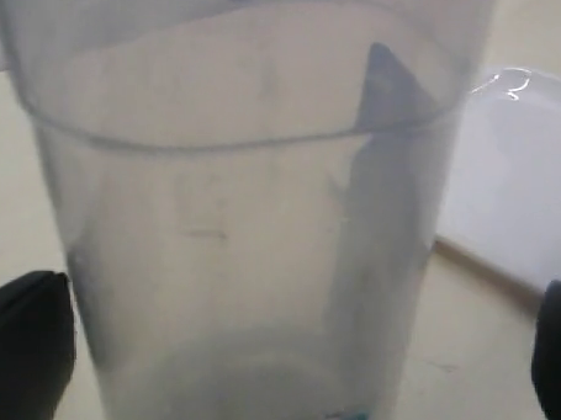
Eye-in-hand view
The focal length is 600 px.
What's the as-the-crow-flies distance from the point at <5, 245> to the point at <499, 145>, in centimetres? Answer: about 25.5 centimetres
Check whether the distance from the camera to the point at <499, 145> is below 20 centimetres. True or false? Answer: false
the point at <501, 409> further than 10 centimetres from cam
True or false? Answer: true
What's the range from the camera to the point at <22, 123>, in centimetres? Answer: about 36.1 centimetres
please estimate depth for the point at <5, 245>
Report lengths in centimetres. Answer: about 27.0 centimetres
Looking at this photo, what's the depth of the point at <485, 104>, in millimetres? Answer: about 378 millimetres
